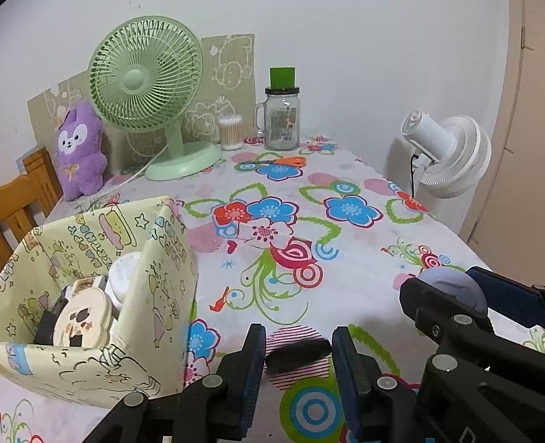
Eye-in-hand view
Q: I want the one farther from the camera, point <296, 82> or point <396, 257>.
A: point <296, 82>
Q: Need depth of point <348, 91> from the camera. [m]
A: 0.672
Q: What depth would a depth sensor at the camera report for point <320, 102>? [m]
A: 0.674
